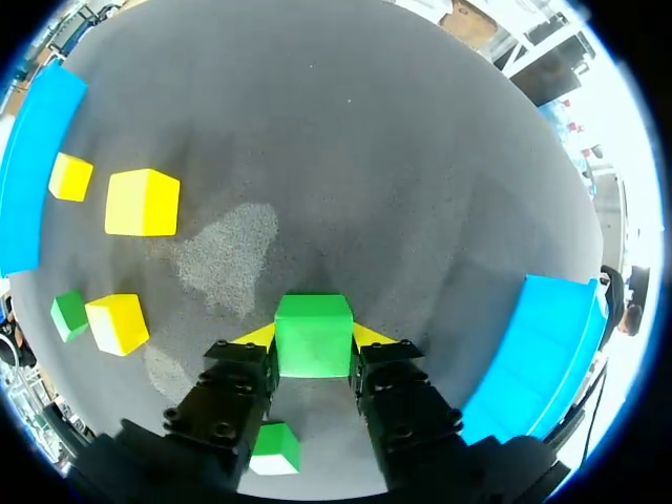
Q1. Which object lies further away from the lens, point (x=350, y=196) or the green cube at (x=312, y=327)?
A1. point (x=350, y=196)

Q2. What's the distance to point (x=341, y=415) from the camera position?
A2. 109 mm

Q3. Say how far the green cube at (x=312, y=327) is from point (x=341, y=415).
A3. 82 mm

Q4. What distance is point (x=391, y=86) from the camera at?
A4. 99 mm

